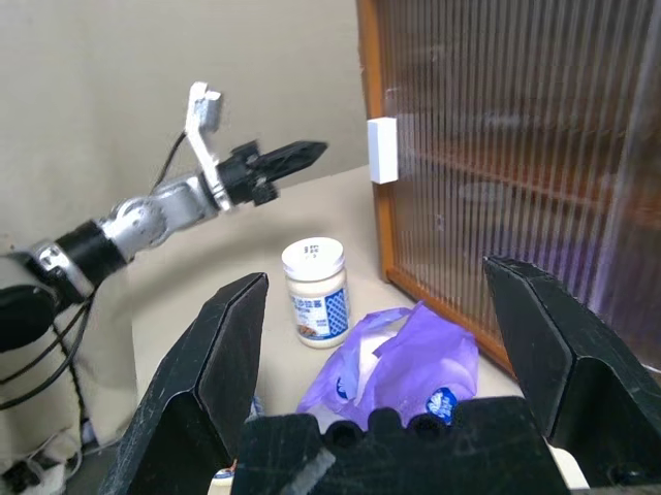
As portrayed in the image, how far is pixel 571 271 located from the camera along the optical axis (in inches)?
9.40

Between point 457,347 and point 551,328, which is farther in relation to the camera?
point 457,347

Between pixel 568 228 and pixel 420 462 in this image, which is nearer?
pixel 420 462

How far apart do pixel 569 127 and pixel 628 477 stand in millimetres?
207

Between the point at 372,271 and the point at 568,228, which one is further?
the point at 372,271

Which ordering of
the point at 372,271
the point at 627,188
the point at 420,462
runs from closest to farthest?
the point at 420,462 → the point at 627,188 → the point at 372,271

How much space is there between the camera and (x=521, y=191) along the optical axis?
25.3cm

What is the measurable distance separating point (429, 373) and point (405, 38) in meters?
0.246

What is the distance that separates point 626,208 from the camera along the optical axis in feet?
0.666

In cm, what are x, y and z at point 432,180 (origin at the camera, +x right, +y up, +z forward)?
(8.6, 5.4, 32.5)

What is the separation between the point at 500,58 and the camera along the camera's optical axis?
9.52 inches

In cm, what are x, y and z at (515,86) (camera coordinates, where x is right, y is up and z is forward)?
(11.3, 9.6, 23.8)

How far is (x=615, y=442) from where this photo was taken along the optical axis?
2.50 inches

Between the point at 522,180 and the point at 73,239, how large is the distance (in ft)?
1.170

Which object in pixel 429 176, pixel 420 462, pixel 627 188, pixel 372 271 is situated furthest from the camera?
pixel 372 271

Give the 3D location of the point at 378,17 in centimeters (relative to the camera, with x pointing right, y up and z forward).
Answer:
(4.3, 18.9, 32.7)

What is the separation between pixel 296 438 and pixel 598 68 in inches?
8.97

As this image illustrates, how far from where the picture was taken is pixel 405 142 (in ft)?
1.127

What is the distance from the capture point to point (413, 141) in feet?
1.093

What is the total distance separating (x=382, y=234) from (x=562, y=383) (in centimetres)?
33.6

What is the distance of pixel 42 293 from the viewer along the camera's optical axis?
31.5cm

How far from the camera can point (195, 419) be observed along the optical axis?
69 mm

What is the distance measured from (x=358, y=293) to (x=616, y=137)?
10.70 inches
